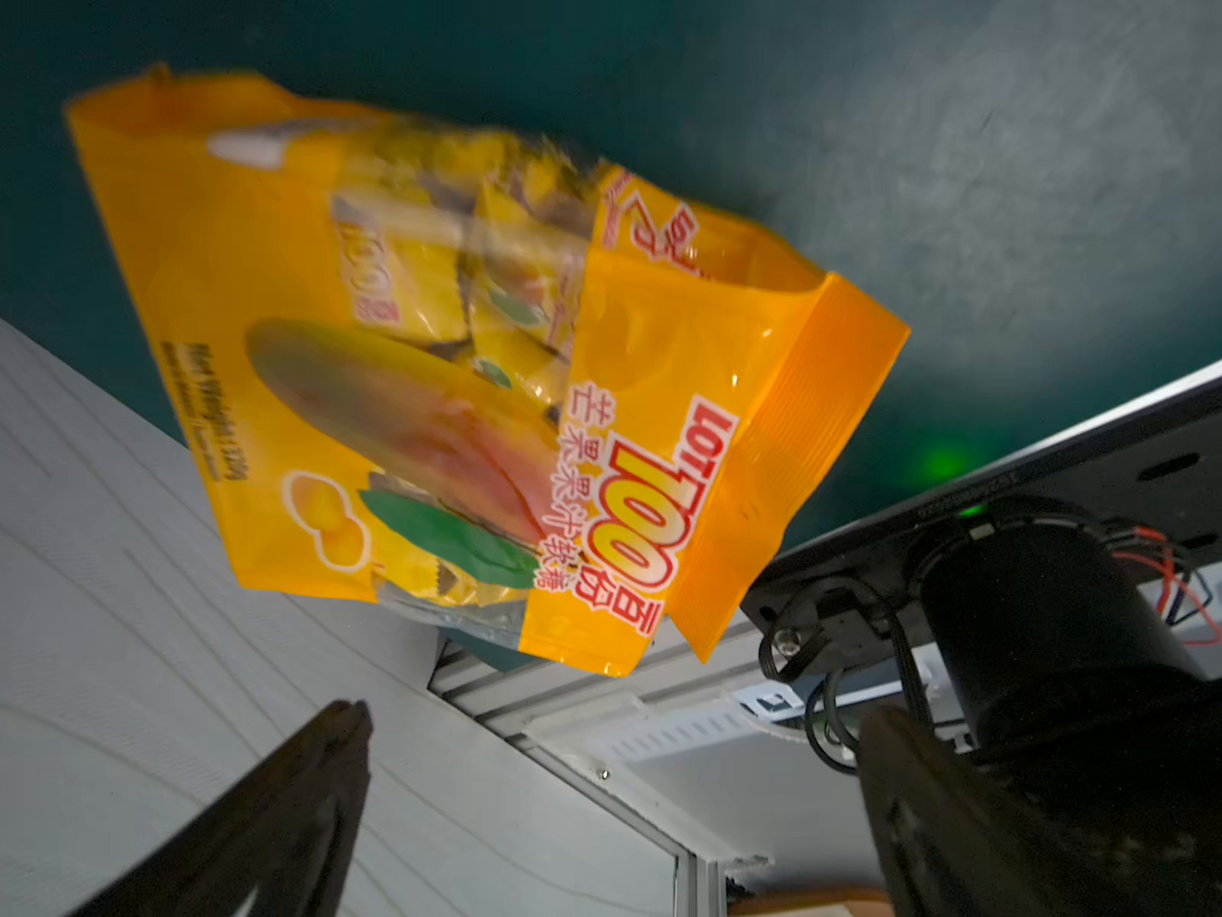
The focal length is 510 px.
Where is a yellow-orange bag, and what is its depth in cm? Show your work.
Location: (518, 383)
Endpoints: (132, 298), (827, 469)
Size in the image = sqrt((827 - 132)^2 + (469 - 298)^2) = 716 px
Physical size: about 16.8 cm
Distance from the camera = focal length * physical size / size in the image = 510 * 16.8 / 716 = 12.0 cm
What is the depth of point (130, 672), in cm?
22.4
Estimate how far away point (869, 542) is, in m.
0.212
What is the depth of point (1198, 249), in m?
0.139
